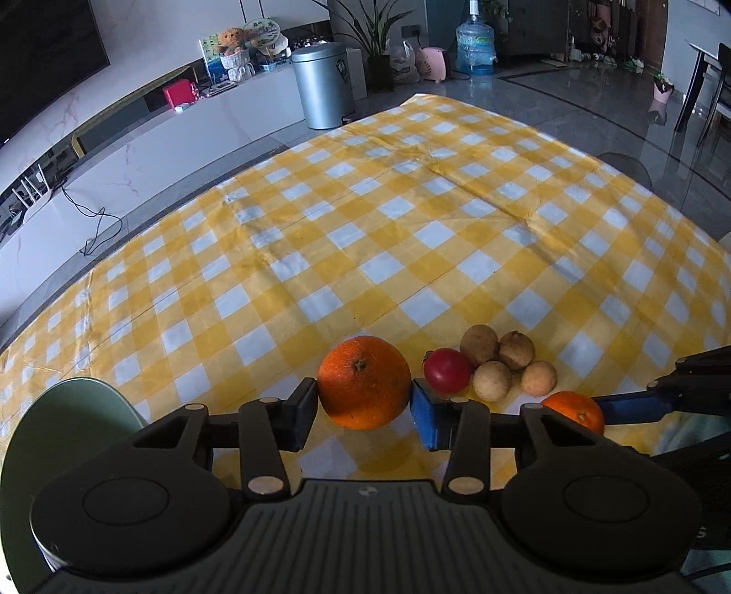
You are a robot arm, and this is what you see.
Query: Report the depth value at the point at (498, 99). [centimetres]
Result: roughly 158.8 centimeters
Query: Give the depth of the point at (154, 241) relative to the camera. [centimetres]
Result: roughly 37.5 centimeters
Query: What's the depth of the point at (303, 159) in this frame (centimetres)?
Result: roughly 43.8 centimeters
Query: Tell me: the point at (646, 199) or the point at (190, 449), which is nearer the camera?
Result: the point at (190, 449)
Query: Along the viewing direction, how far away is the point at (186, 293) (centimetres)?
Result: roughly 30.8 centimeters
